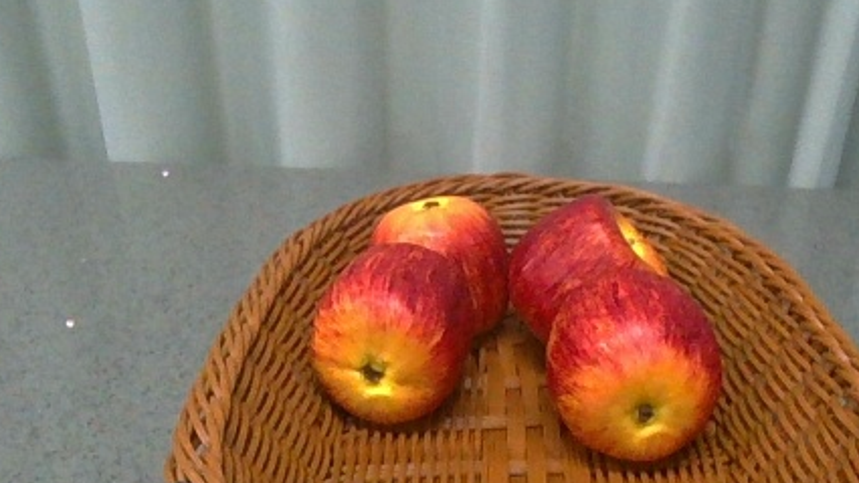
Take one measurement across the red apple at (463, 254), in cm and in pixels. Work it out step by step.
True span ≈ 6.2 cm
Opposite edges: (406, 205), (507, 292)
Apparent span = sqrt((507 - 406)^2 + (292 - 205)^2) = 133 px
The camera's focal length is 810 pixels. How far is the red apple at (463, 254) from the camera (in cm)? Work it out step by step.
Depth = focal length * true span / apparent span = 810 * 6.2 / 133 = 37.8 cm
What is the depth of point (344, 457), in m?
0.314
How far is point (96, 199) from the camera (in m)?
0.588
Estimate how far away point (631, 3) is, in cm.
60.6
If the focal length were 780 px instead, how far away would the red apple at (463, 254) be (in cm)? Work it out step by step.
Depth = focal length * true span / apparent span = 780 * 6.2 / 133 = 36.4 cm
